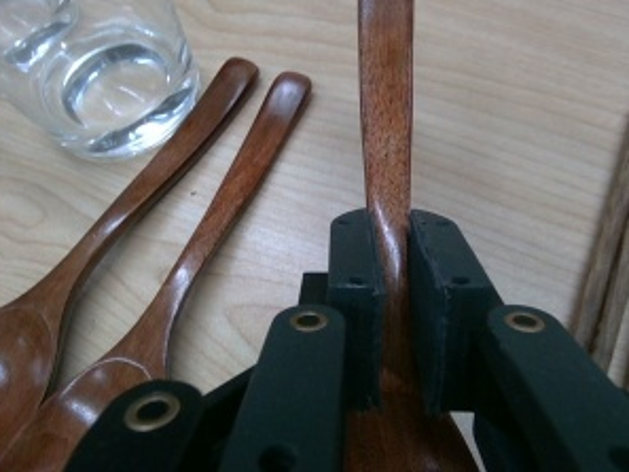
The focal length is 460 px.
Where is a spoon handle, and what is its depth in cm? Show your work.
Position in the image: (206, 121)
Edge pixels: (64, 287), (250, 64)
Size in pixels = √((250 - 64)² + (287 - 64)²) = 290 px
Physical size ≈ 10.6 cm
Depth = focal length × physical size / size in pixels = 460 × 10.6 / 290 = 16.8 cm
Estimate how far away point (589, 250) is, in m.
0.151
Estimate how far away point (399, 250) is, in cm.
9.7
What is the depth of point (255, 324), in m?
0.147
